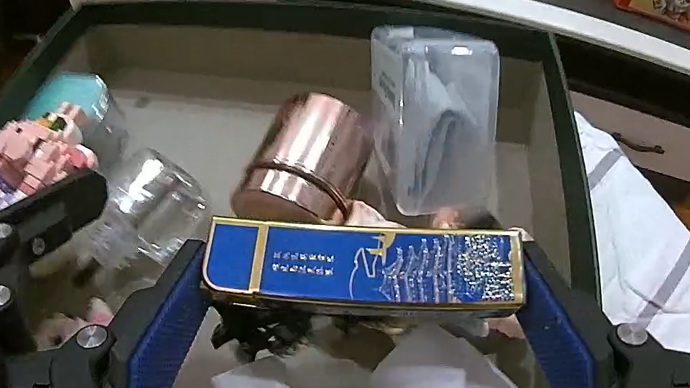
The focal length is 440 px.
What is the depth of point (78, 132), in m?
0.142
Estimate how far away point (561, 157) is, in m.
0.168
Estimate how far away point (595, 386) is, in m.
0.061
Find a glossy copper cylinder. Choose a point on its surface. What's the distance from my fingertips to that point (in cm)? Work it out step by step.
Where the fingertips would meet: pixel (361, 254), depth ≈ 12.9 cm
Glossy copper cylinder: pixel (304, 170), depth ≈ 16.5 cm
Forward = object depth - fingertip depth = 16.5 - 12.9 = 3.6 cm
Right of the fingertips ≈ -2.1 cm
Down from the fingertips ≈ -2.2 cm
Total distance = √(forward² + right² + down²) = √(3.6² + (-2.1)² + (-2.2)²) = 4.7 cm
